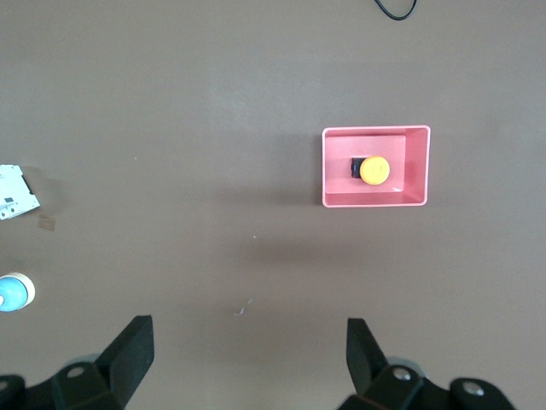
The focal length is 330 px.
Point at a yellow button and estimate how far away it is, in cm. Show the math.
Position in the image: (374, 168)
Endpoints: (360, 170), (389, 170)
Size in the image = 389 - 360 = 29 px
Actual size ≈ 3.9 cm
Distance from the camera = focal length · actual size / size in the image = 330 · 3.9 / 29 = 44.4 cm
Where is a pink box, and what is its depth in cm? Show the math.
Position in the image: (403, 145)
Endpoints: (322, 166), (427, 166)
Size in the image = 427 - 322 = 105 px
Actual size ≈ 15.1 cm
Distance from the camera = focal length · actual size / size in the image = 330 · 15.1 / 105 = 47.5 cm
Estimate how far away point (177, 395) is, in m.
0.60
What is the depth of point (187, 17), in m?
0.49
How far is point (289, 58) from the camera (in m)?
0.49
